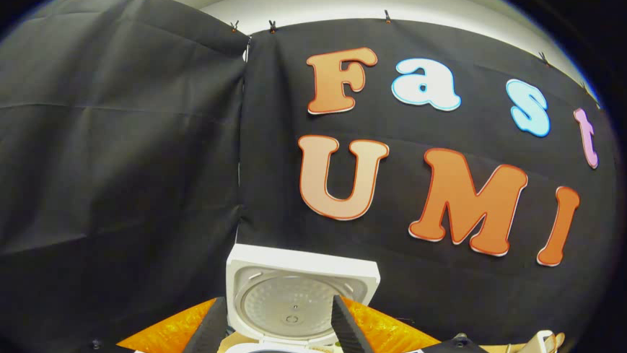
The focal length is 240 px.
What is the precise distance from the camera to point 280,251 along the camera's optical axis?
1.025 ft

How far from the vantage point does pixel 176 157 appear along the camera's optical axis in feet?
2.19

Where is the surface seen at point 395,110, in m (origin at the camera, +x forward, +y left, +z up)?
(0.699, -0.270, 0.251)

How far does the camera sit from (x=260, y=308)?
32.0cm

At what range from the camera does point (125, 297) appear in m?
0.45

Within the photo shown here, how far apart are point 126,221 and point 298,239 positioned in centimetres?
64.4

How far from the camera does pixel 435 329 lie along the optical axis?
1.771ft

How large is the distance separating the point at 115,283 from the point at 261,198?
27.63 inches

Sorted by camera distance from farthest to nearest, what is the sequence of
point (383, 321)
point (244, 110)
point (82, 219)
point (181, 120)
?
point (244, 110) > point (181, 120) > point (82, 219) > point (383, 321)

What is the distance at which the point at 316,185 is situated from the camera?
2.705 feet

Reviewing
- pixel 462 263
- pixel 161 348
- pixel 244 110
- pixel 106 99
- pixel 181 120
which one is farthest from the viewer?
pixel 244 110

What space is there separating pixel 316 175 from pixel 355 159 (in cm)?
15.9

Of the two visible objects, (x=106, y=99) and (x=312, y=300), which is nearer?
(x=312, y=300)

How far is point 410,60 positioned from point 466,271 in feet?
2.61

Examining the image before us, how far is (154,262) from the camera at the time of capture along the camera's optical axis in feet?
1.91

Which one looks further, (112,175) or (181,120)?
(181,120)

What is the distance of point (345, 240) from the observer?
762 millimetres

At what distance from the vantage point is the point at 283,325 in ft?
1.09

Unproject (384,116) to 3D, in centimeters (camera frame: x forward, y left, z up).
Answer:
(71.5, -23.5, 22.7)

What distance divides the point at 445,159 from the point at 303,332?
62.1 centimetres

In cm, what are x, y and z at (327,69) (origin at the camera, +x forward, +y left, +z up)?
(83.3, -6.9, 48.7)

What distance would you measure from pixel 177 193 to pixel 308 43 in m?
0.89
